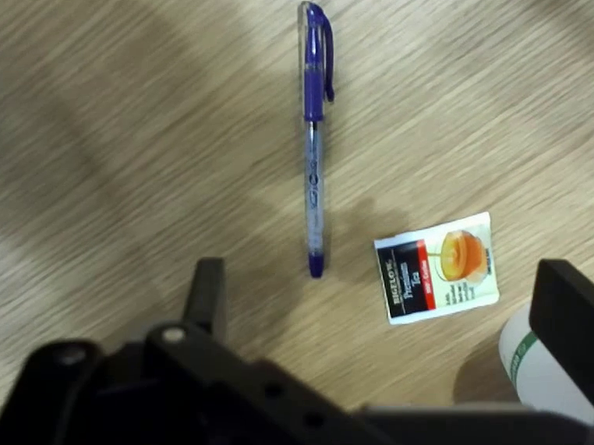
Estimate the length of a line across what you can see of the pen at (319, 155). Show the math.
True span ≈ 13.7 cm
Opposite edges: (314, 3), (324, 265)
Span in pixels = sqrt((324 - 314)^2 + (265 - 3)^2) = 262 px
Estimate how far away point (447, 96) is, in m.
0.288
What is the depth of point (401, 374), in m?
0.350
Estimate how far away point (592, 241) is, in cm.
32.4
